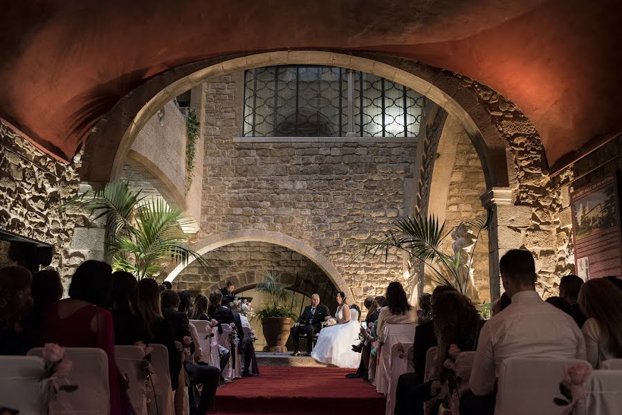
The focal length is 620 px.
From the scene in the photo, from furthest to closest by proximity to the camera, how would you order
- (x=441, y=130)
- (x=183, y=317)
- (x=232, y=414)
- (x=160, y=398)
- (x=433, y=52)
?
(x=441, y=130)
(x=433, y=52)
(x=232, y=414)
(x=183, y=317)
(x=160, y=398)

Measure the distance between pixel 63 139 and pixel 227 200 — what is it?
6929mm

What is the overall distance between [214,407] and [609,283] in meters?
3.60

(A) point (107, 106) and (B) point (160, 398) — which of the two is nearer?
(B) point (160, 398)

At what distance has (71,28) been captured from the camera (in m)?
4.82

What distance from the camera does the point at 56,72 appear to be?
16.8ft

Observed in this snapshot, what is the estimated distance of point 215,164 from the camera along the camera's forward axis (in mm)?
12797

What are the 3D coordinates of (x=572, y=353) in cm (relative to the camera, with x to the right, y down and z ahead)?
(93, 52, 222)

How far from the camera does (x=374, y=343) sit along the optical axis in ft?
20.9

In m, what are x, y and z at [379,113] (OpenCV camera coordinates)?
(1.47, -2.01, 13.39)

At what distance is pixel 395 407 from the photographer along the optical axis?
410cm

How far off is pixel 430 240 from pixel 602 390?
14.8ft

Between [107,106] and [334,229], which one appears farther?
[334,229]

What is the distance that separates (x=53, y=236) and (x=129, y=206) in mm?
738

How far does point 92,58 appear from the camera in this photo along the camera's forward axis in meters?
5.33

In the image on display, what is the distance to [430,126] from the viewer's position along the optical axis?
32.0 ft

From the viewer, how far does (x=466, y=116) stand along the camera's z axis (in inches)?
247

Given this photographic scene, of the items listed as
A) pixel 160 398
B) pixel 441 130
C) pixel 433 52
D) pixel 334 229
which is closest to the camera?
pixel 160 398

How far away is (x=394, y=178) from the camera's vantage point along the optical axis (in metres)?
12.6

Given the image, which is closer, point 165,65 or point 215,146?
point 165,65

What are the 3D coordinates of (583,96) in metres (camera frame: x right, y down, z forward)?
(2.28, -0.93, 5.23)

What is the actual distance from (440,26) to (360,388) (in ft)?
11.6

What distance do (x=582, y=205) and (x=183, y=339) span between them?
3.58 meters
